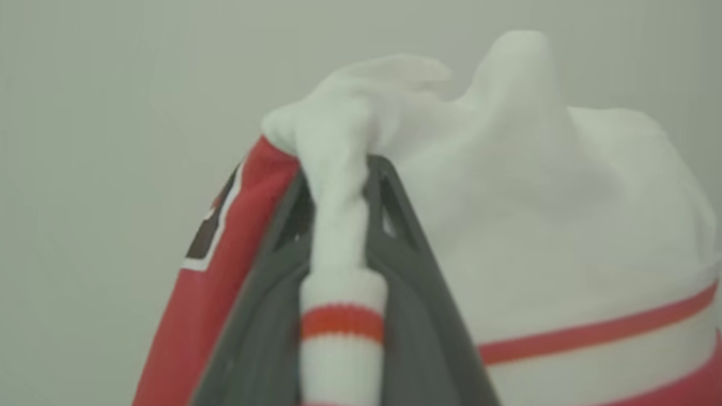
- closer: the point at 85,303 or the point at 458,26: The point at 85,303
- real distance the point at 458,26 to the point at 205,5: 9 inches
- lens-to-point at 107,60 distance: 14 inches
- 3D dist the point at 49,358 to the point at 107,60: 9 inches
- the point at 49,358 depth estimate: 14 inches
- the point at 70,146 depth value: 14 inches
